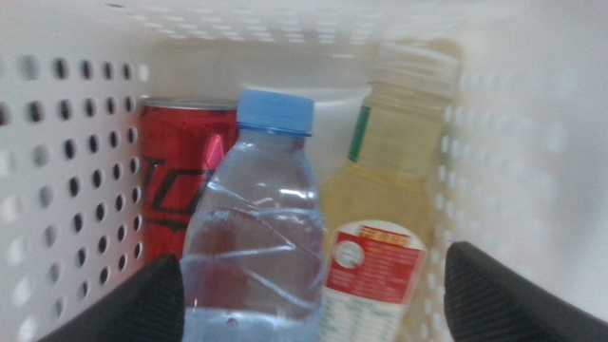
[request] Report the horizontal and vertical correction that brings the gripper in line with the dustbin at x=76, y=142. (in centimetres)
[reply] Left: 10.7 cm; up: 1.4 cm.
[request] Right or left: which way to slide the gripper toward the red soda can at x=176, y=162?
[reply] Left.
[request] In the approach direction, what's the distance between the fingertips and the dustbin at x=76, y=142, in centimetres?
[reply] Around 8.7 cm.
